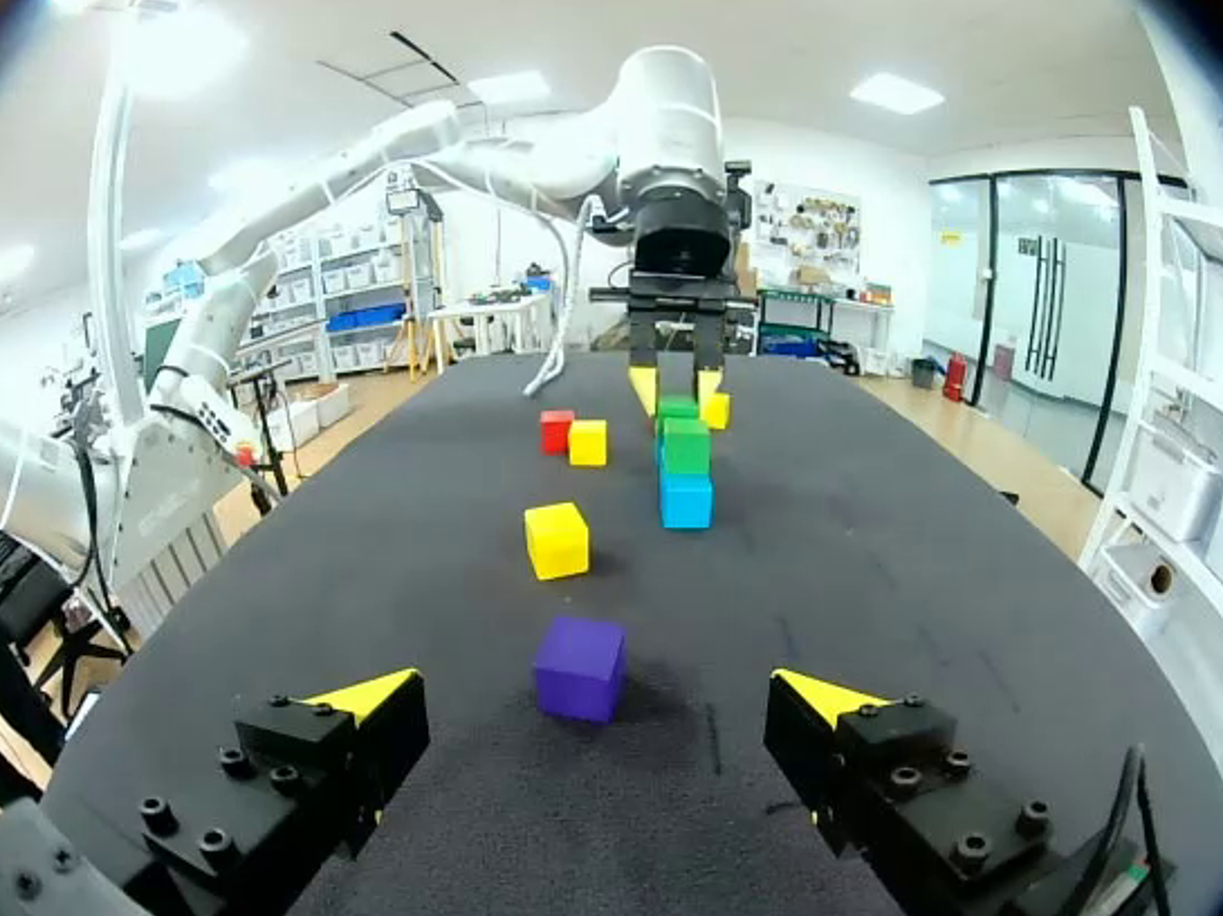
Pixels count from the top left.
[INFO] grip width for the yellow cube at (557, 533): 0.031 meters.
